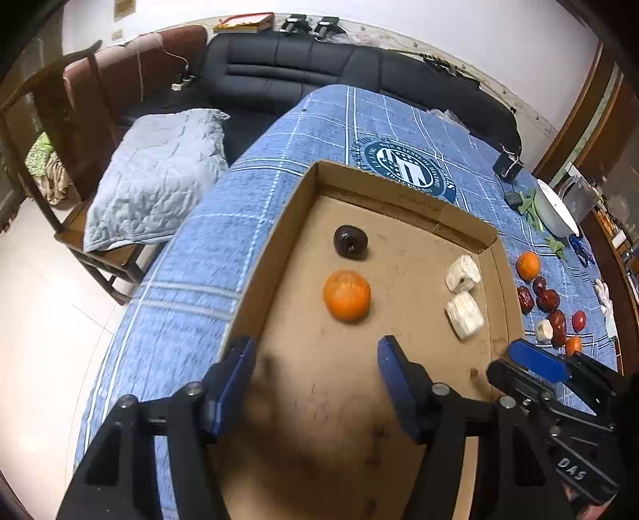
In this photo, of the point at column 384, row 174 and the point at column 411, row 79, the more distant one is the point at column 411, row 79.
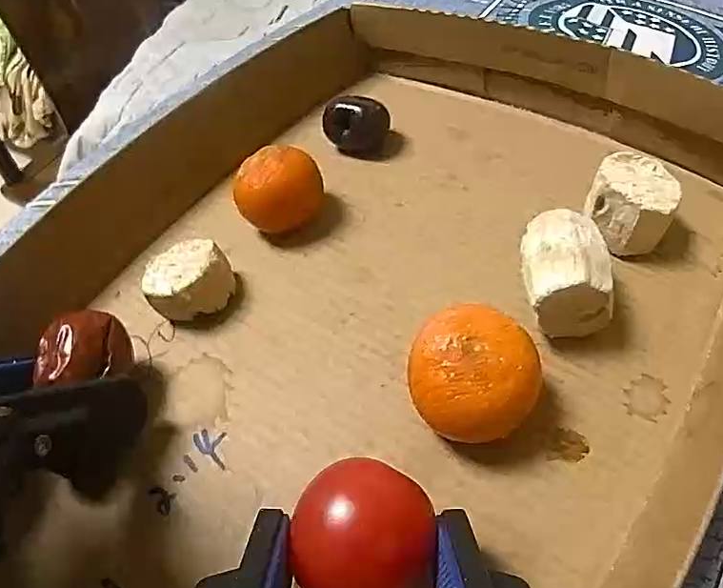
In this photo, of the point at column 222, row 518 and the point at column 620, row 83, the more distant one is the point at column 620, row 83.
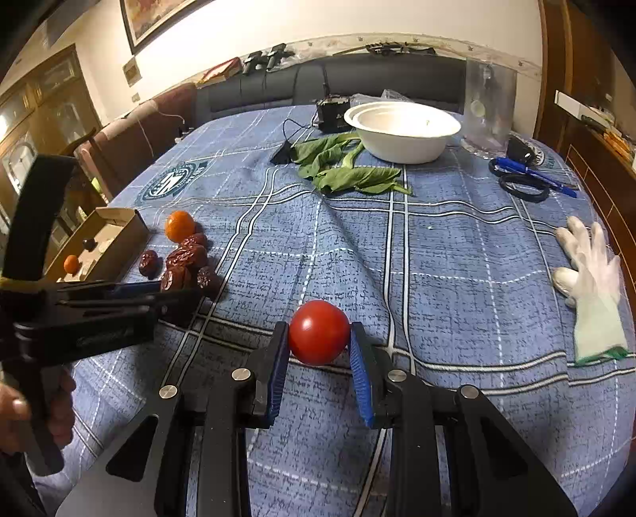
In this photo, of the point at column 319, row 356 and the point at column 355, row 298, the more distant one is the point at column 355, row 298.
